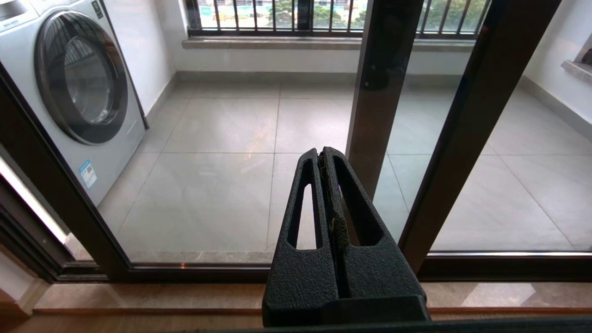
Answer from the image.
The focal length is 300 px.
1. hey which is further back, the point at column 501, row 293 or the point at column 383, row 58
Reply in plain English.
The point at column 501, row 293.
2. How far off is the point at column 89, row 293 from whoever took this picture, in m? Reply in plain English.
Somewhere near 0.991 m.
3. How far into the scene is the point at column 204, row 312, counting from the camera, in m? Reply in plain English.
About 0.971 m.
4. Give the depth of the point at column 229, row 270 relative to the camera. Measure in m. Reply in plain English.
It's roughly 1.035 m from the lens.
